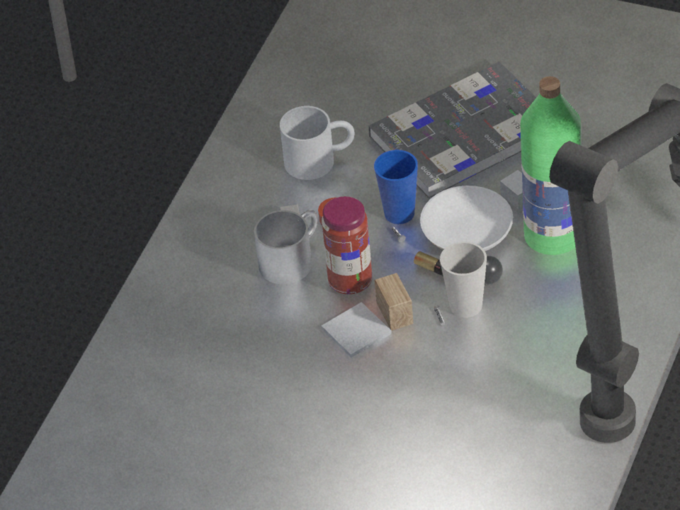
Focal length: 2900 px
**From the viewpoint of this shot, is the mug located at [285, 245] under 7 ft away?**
No

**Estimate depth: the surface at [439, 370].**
13.8 ft

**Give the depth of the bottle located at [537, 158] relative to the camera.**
13.8 ft

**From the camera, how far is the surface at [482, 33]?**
15.4 ft

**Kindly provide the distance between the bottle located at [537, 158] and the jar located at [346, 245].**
1.0 ft

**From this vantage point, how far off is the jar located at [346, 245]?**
13.9 ft

